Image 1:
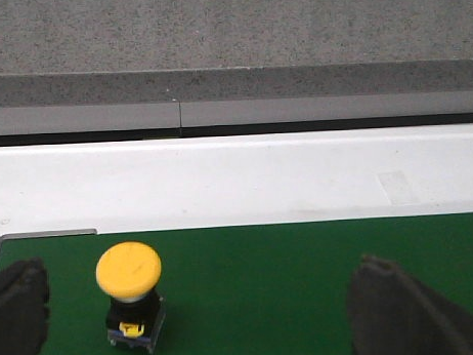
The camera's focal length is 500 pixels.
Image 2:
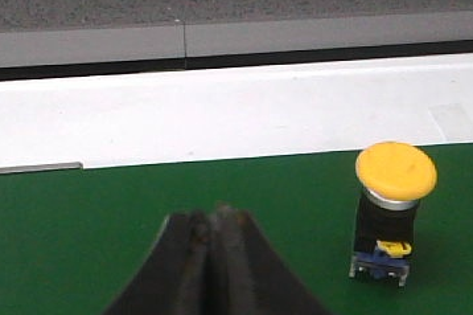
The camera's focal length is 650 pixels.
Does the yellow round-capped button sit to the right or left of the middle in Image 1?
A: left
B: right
A
